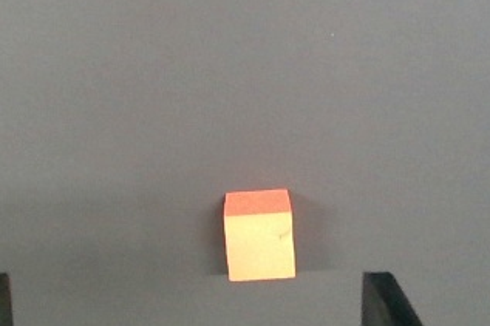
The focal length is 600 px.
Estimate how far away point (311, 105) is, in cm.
57.4
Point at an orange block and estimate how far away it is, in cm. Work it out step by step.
Position in the image: (257, 215)
Edges: (256, 192), (262, 278)
Size in the image = sqrt((262 - 256)^2 + (278 - 192)^2) = 86 px
Physical size: about 8.0 cm
Depth = focal length * physical size / size in the image = 600 * 8.0 / 86 = 55.8 cm
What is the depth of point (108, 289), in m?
0.616
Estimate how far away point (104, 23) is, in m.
0.570
